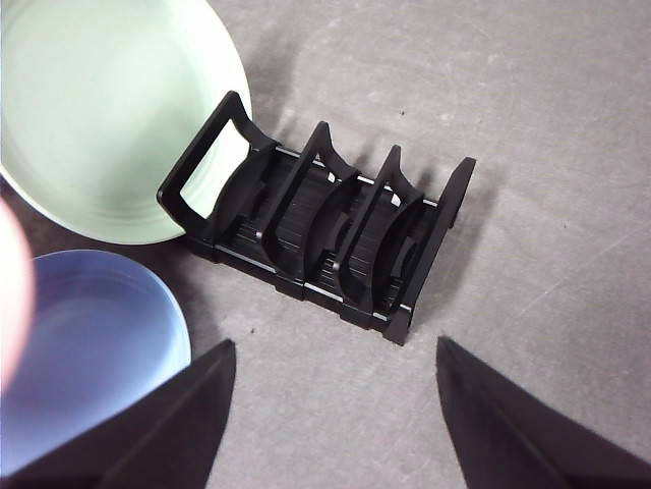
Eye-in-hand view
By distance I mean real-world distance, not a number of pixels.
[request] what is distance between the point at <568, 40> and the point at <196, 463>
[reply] Roughly 0.505 meters
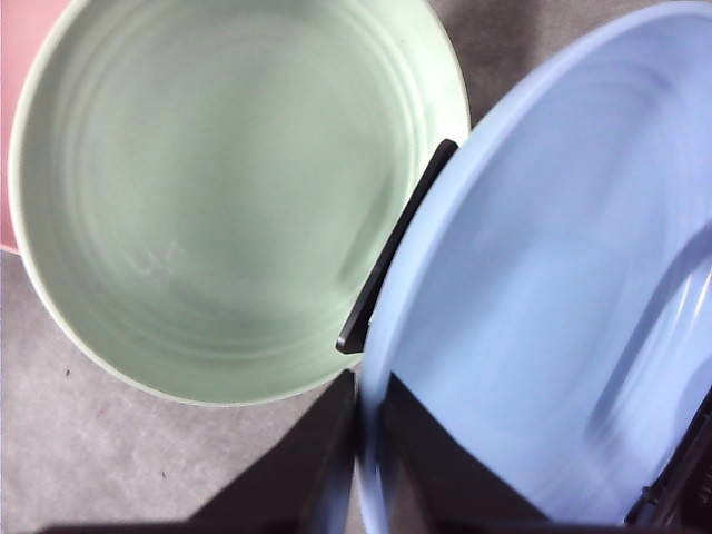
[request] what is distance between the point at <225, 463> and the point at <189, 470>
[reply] Roughly 0.028 meters
